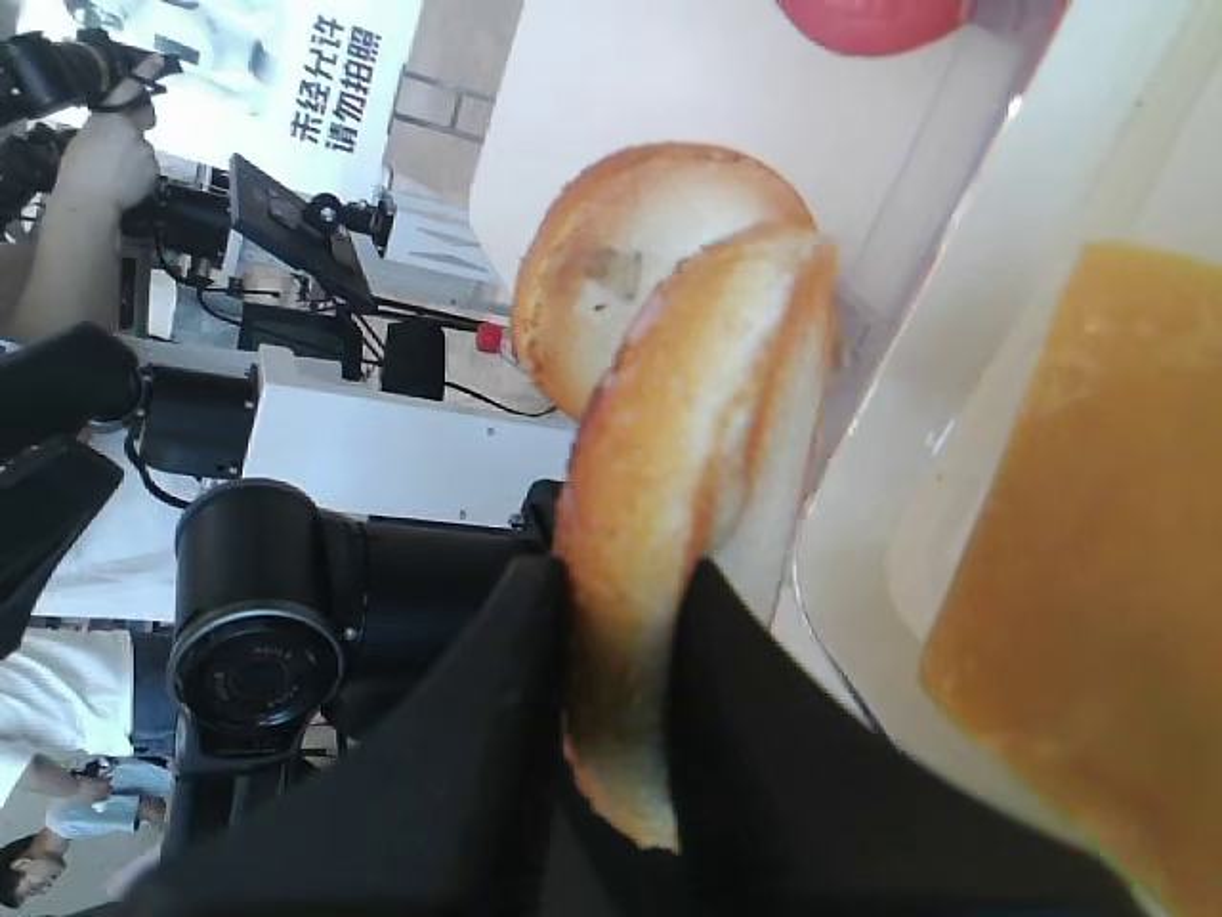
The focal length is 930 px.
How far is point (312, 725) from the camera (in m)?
0.399
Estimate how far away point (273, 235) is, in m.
1.083
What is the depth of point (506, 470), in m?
1.025
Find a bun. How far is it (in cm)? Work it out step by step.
Location: (659, 201)
Edge pixels: (514, 347), (750, 158)
Apparent size = sqrt((750 - 514)^2 + (347 - 158)^2) = 302 px
True size ≈ 8.5 cm
Distance = focal length * true size / apparent size = 930 * 8.5 / 302 = 26.2 cm
